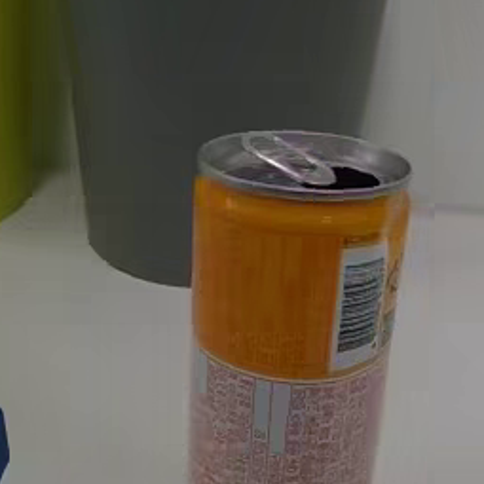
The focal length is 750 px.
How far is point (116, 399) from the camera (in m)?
0.307
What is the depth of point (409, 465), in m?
0.279
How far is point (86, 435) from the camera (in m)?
0.284
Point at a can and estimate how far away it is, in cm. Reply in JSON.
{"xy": [297, 268], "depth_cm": 16.1}
